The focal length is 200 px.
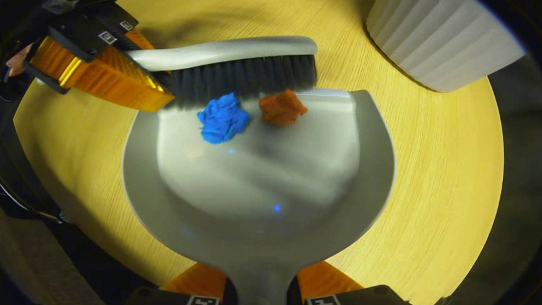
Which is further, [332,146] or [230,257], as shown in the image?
[332,146]

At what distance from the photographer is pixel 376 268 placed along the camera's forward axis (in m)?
0.150

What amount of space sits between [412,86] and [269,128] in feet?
0.660

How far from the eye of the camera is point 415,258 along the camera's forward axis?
14.9cm

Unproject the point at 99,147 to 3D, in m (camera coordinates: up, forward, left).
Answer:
(0.010, 0.176, 0.208)

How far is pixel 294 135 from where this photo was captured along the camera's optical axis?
16.9cm

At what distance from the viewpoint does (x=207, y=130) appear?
15.8 cm

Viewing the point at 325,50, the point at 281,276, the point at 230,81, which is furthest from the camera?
the point at 325,50

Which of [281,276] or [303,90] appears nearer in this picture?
[281,276]

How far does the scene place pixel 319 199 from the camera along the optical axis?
153 millimetres

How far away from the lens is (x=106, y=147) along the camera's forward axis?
17.6 centimetres

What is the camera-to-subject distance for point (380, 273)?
0.148m

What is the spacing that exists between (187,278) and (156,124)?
151mm

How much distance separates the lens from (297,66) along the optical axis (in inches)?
5.88

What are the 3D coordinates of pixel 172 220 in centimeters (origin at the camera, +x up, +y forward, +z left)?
(-5.8, 12.9, 7.4)

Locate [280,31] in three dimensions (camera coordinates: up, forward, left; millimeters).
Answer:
(176, 212, -15)

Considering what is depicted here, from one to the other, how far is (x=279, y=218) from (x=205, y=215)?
0.193 feet

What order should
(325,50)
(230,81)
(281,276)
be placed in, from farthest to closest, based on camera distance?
(325,50) > (230,81) > (281,276)

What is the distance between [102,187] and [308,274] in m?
0.232

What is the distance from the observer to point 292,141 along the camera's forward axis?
6.61 inches

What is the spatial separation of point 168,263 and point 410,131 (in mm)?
301

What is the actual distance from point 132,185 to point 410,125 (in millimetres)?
276
